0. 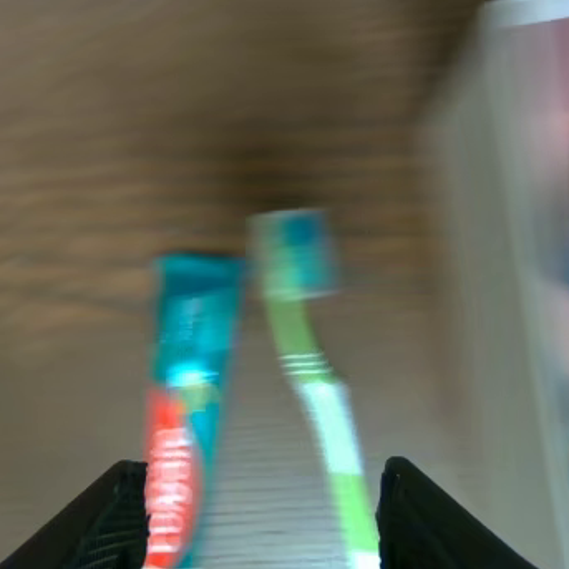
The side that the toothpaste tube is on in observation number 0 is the left.
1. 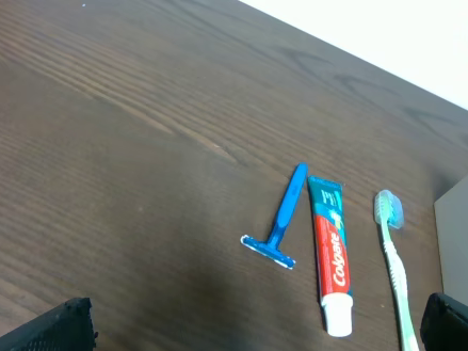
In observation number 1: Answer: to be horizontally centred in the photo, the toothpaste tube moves left.
